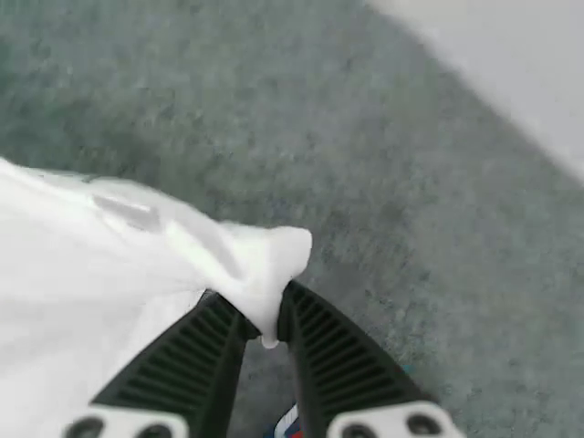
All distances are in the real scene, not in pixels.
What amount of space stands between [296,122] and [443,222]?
0.140 m

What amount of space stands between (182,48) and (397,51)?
0.167 meters

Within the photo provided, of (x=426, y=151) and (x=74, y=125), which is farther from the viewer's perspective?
(x=426, y=151)

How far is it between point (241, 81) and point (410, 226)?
16.0cm

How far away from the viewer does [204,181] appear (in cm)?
25.4

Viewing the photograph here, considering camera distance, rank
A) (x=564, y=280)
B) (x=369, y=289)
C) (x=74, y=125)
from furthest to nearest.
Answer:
1. (x=564, y=280)
2. (x=369, y=289)
3. (x=74, y=125)

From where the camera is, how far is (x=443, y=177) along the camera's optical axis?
32.9 centimetres

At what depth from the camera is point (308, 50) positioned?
0.972 feet

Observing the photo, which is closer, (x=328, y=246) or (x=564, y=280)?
(x=328, y=246)

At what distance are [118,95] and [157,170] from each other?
1.92 inches

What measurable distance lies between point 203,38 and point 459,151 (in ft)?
0.706

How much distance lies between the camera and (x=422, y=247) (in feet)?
1.024

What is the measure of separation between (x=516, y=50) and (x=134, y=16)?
270 mm

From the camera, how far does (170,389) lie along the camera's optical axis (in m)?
0.084

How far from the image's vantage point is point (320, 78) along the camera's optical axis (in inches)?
11.70

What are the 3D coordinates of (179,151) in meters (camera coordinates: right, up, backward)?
(-0.066, 0.039, -0.251)

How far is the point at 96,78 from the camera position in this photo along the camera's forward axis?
0.785 feet

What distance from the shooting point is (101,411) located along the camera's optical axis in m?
0.073

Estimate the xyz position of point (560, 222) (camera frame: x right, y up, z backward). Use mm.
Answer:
(244, -6, -372)

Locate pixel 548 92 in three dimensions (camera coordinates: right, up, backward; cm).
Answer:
(20.6, 9.7, -32.8)

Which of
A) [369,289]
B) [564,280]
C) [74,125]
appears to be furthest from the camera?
[564,280]

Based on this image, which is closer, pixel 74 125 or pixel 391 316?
pixel 74 125

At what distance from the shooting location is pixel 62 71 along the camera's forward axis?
0.233 meters
